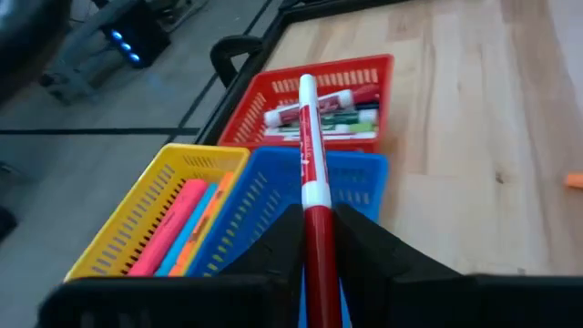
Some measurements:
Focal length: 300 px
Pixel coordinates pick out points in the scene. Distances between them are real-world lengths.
Checking: how far is the spot at (501, 218) from the spot at (122, 153)? No need to be exact.
=> 236 centimeters
Find the distance between the spot at (321, 91) and the camera. No need to be exact.
=> 33 centimeters
How far into the scene is the spot at (122, 153), counting from the camera? No need to be exact.
=> 211 centimeters
Between the spot at (53, 140) and the spot at (253, 116), how far is it? No need to be exact.
=> 317 centimeters
